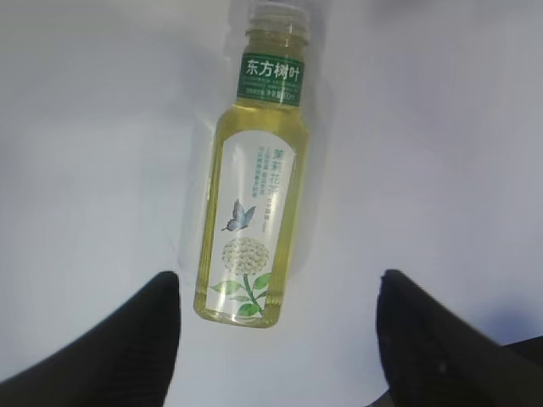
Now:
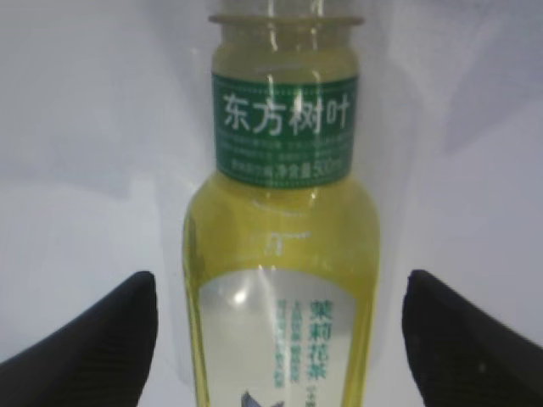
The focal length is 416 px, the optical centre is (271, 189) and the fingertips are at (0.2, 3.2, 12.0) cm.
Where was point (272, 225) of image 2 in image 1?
[261, 115]
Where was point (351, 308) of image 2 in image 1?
[292, 157]
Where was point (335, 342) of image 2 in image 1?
[283, 174]
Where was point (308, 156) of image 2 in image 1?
[280, 88]
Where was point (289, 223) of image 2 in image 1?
[269, 115]
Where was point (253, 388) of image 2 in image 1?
[241, 197]
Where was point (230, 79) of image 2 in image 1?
[251, 53]
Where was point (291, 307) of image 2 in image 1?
[265, 151]
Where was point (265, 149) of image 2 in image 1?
[262, 82]
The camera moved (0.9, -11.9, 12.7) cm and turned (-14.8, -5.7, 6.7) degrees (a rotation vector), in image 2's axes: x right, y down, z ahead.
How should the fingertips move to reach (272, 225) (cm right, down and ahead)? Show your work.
Same point in image 1: (261, 115)
Lens distortion: small
With the camera's turn undone = (261, 115) rotated by (14.8, 5.7, -6.7) degrees = (287, -5)
Parallax in y = -5 − 225 = -230 px
Pixels from centre = -5 − 189 = -194 px
Depth = (focal length × move down − pixels from centre × move ahead) / parallax = (416 × (-11.9) − (-194) × 12.7) / (-230) = (-4950.4 − (-2463.8)) / (-230) = -2486.6 / (-230) = 10.8 cm
Right of the camera = (x − centre x) × depth / focal length = (272 − 271) × 10.8 / 416 = 0.0 cm
Down from the camera = (y − centre y) × depth / focal length = (225 − 189) × 10.8 / 416 = 0.9 cm
Offset = (right, down, depth) − fingertips = (0.0, 0.9, 10.8) − (0.2, 3.2, 12.0) = (-0.2, -2.3, -1.2) cm
Between the fingers? no
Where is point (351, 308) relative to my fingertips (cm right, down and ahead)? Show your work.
Same point in image 1: (292, 157)
Lens distortion: small
With the camera's turn undone = (292, 157) rotated by (14.8, 5.7, -6.7) degrees = (326, 38)
Parallax in y = 38 − 308 = -270 px
Pixels from centre = 38 − 189 = -151 px
Depth = (focal length × move down − pixels from centre × move ahead) / parallax = (416 × (-11.9) − (-151) × 12.7) / (-270) = (-4950.4 − (-1917.7)) / (-270) = -3032.7 / (-270) = 11.2 cm
Right of the camera = (x − centre x) × depth / focal length = (351 − 271) × 11.2 / 416 = 2.2 cm
Down from the camera = (y − centre y) × depth / focal length = (308 − 189) × 11.2 / 416 = 3.2 cm
Offset = (right, down, depth) − fingertips = (2.2, 3.2, 11.2) − (0.2, 3.2, 12.0) = (2.0, 0.0, -0.8) cm
Between the fingers? yes
